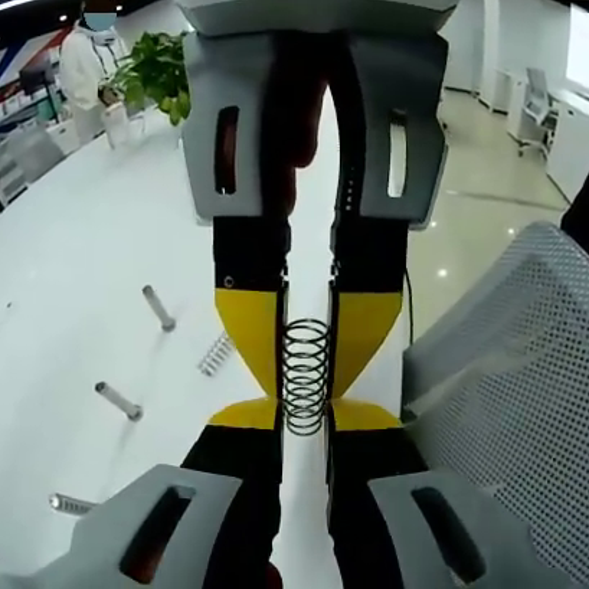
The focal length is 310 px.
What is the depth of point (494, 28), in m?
2.781
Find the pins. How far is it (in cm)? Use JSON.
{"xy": [159, 307], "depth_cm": 27.2}
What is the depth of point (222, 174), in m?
0.087
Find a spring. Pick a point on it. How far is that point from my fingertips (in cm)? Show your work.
Where the fingertips would meet: pixel (318, 401), depth ≈ 11.6 cm
Spring: pixel (304, 375), depth ≈ 10.7 cm
Forward = object depth - fingertip depth = 10.7 - 11.6 = -0.9 cm
Right of the fingertips ≈ -0.5 cm
Down from the fingertips ≈ -1.6 cm
Distance = sqrt(forward^2 + right^2 + down^2) = sqrt((-0.9)^2 + (-0.5)^2 + (-1.6)^2) = 1.9 cm
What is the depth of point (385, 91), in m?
0.080
